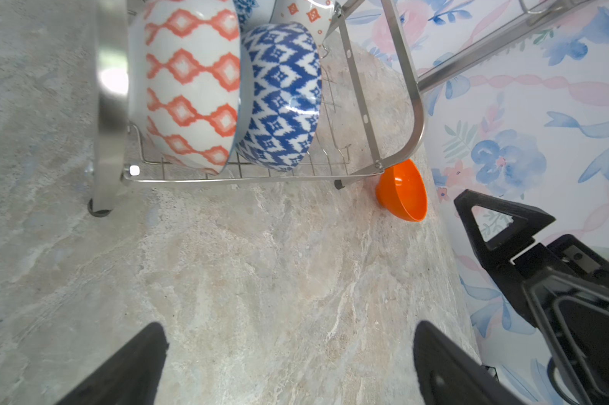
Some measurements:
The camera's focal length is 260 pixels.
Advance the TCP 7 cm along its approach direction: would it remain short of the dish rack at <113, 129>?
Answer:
nope
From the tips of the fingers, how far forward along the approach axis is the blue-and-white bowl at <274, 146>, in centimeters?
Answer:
I'd say 12.1 cm.
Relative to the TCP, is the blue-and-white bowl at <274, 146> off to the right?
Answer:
nope
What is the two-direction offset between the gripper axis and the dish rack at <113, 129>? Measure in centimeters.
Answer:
Aligning the claw with the dish rack at <113, 129> in the tool frame takes 7.6 cm to the left and 5.8 cm up.
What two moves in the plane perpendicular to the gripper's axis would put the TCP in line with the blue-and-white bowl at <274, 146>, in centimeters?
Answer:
The in-plane displacement from the gripper axis to the blue-and-white bowl at <274, 146> amounts to 1.2 cm to the left and 2.7 cm up.
